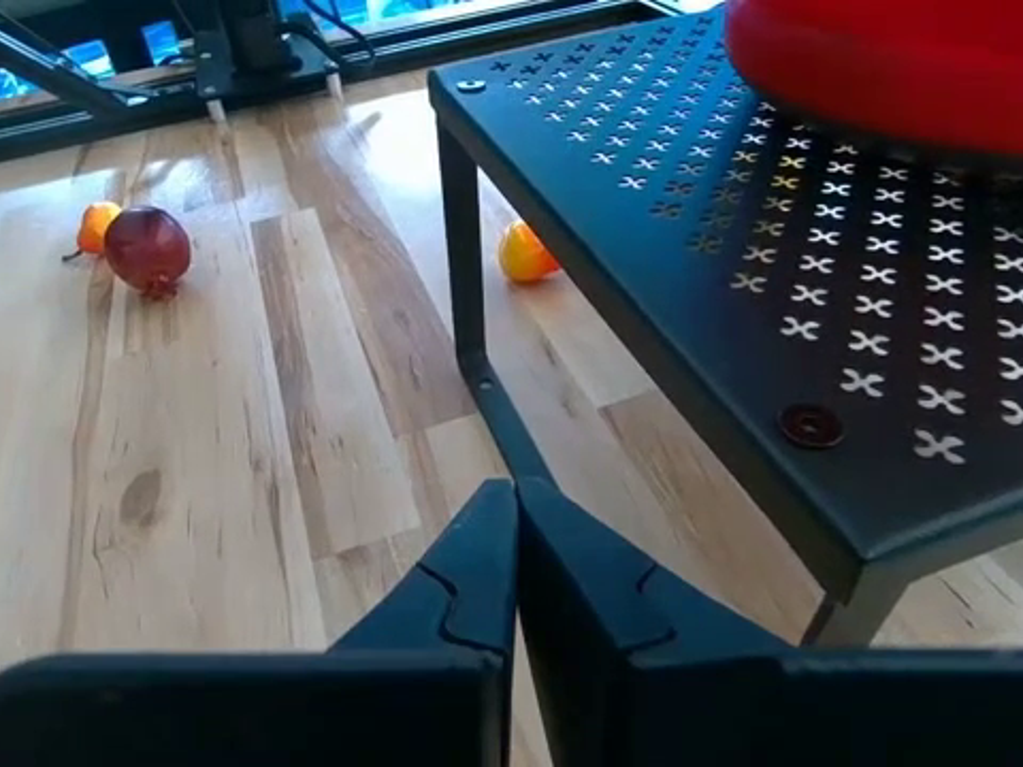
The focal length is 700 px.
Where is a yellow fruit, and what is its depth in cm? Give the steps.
Location: (525, 258)
Edge pixels: (503, 232), (539, 278)
Apparent span = sqrt((539 - 503)^2 + (278 - 232)^2) = 58 px
Real span: about 3.2 cm
Depth = focal length * real span / apparent span = 700 * 3.2 / 58 = 38.6 cm
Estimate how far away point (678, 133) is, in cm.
19.1
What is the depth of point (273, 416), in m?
0.32
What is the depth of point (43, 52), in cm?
60.2
